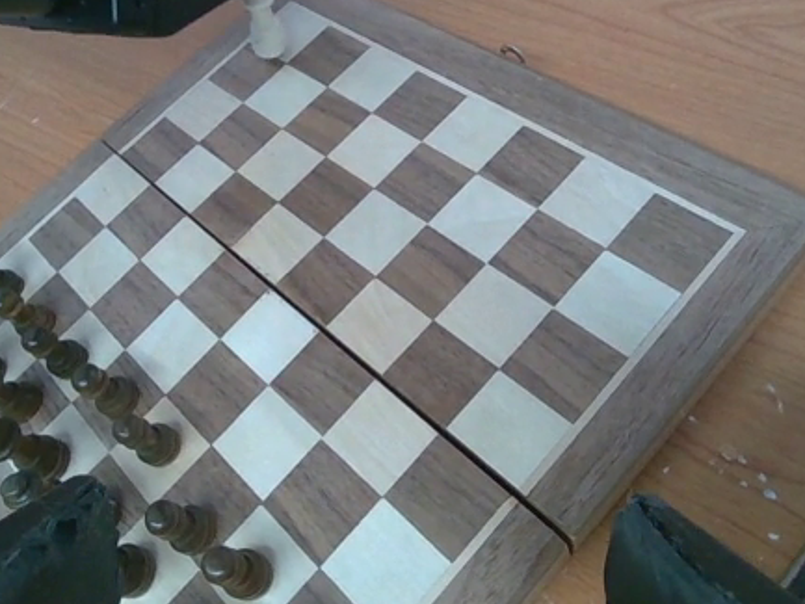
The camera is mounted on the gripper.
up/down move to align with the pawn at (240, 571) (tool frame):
down 4.3 in
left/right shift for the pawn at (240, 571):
left 1.5 in
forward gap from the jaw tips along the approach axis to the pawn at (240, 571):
3.2 in
